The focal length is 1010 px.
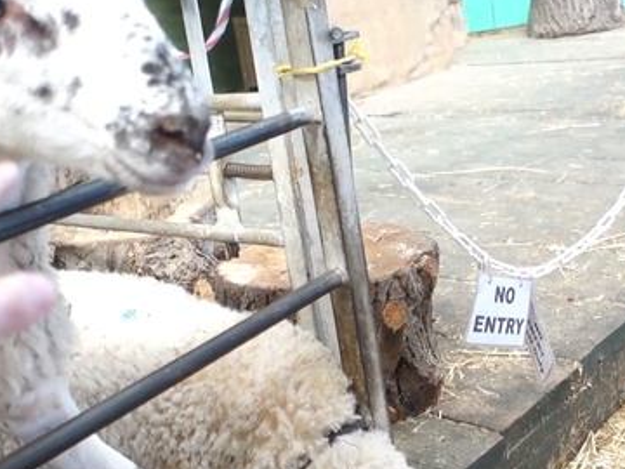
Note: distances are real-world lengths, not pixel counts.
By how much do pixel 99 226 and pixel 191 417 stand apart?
714mm

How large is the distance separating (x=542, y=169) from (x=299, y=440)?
2.83 metres

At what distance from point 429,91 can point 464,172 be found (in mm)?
2621

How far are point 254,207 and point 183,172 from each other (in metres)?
3.29

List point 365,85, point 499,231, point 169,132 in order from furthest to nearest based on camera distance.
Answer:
point 365,85, point 499,231, point 169,132

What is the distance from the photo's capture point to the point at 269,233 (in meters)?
2.26

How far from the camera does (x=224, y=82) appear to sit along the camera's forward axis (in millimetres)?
8358

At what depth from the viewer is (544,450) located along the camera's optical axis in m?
2.53

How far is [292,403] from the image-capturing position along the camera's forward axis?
2039 millimetres

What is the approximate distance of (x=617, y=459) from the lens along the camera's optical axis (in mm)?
2672

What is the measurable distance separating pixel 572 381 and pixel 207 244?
1172mm

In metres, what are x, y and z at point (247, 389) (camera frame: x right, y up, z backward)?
(-0.13, -0.32, -2.10)

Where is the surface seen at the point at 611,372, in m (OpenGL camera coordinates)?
(0.82, -0.38, -2.79)

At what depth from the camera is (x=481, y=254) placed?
8.48 feet

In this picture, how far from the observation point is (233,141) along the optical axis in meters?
1.57

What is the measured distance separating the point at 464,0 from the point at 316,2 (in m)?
8.16

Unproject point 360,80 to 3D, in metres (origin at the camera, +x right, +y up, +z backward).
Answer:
(0.34, 1.10, -7.25)

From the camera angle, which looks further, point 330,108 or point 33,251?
point 330,108

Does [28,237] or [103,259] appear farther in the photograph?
[103,259]

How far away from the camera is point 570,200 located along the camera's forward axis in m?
3.99

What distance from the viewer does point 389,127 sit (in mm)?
6115

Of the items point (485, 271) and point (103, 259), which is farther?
point (103, 259)

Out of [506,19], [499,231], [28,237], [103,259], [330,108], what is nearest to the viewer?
[28,237]
